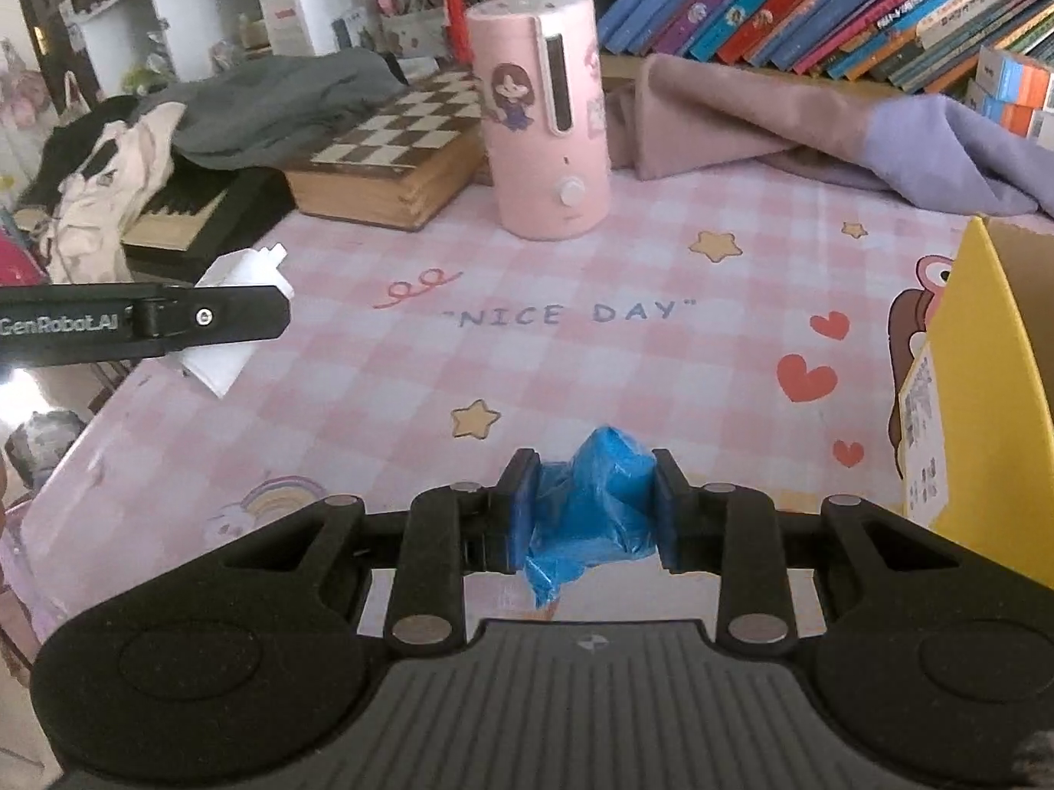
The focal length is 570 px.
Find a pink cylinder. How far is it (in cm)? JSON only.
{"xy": [533, 44], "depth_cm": 30.1}
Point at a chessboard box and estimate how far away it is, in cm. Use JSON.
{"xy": [393, 171], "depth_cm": 40.1}
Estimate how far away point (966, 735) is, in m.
0.03
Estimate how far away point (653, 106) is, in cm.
44.3
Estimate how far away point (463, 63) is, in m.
0.60
